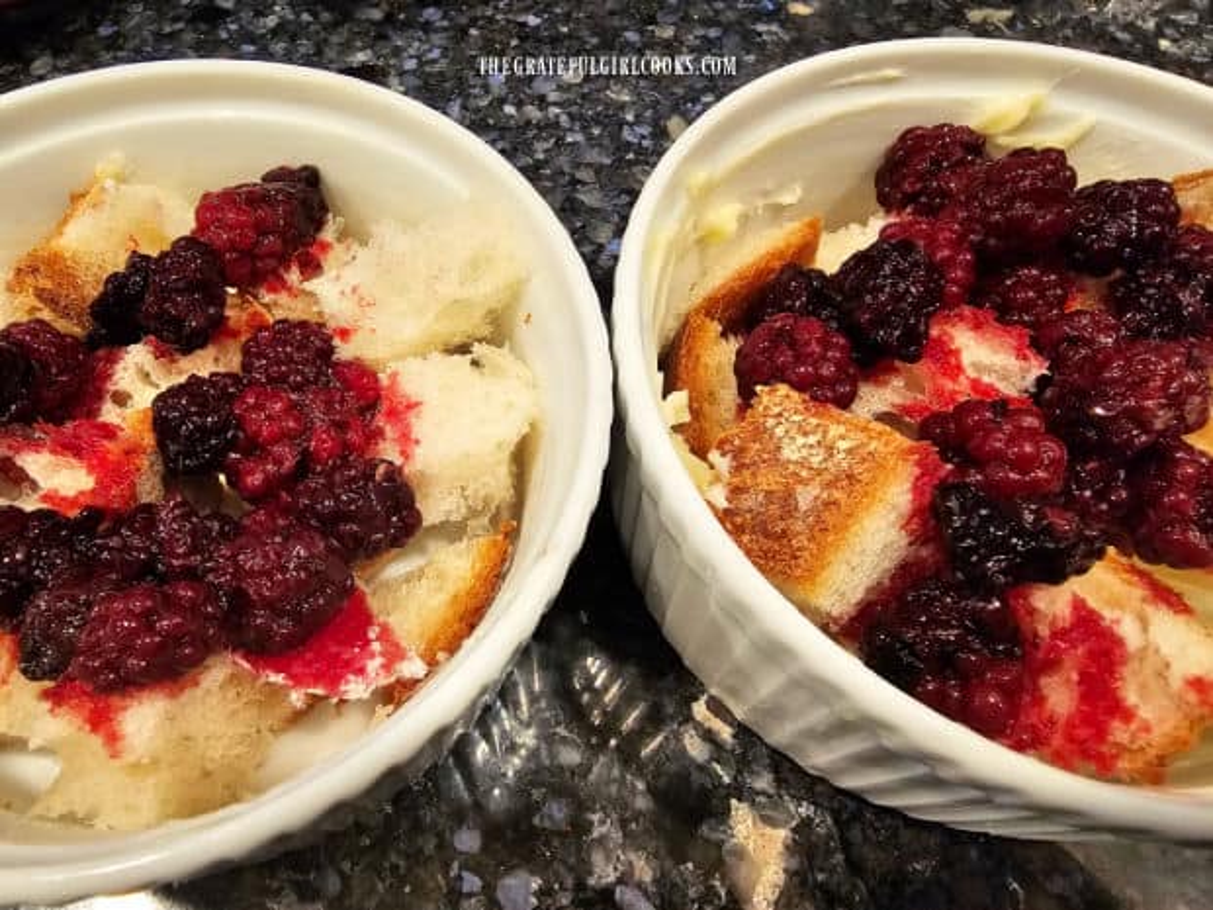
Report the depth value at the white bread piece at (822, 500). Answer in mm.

212 mm

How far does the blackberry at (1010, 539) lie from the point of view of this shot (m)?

0.201 m

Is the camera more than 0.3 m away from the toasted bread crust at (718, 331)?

no

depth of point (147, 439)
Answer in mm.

226 mm

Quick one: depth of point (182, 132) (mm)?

251 mm

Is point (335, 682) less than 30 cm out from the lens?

yes

